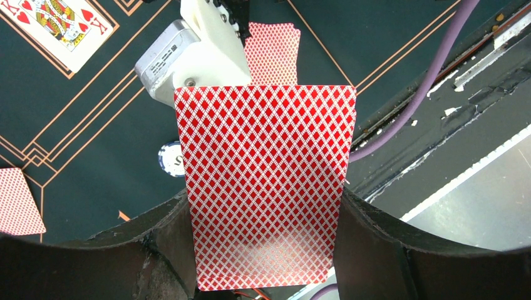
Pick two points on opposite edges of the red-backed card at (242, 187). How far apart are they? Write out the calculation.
Physical size ≈ 6.2 cm
Opposite edges: (187, 189), (342, 184)
Apparent size = √((342 − 187)² + (189 − 184)²) = 155 px
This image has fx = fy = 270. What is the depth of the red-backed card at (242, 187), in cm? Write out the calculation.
Depth = focal length × physical size / apparent size = 270 × 6.2 / 155 = 10.8 cm
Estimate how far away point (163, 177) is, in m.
0.32
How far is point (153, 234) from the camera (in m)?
0.07
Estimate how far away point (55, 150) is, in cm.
29.8
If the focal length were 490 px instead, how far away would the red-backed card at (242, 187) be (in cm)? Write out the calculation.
Depth = focal length × physical size / apparent size = 490 × 6.2 / 155 = 19.6 cm
